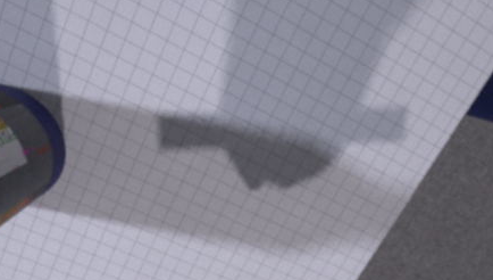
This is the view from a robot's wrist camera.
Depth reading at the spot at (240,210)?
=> 21.4cm
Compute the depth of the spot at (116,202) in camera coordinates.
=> 21.2cm
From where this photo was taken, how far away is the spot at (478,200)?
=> 111.7cm
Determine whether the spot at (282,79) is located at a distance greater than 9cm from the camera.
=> Yes
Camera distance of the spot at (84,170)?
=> 20.7cm
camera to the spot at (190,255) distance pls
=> 21.9cm
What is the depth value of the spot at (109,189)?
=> 21.0cm
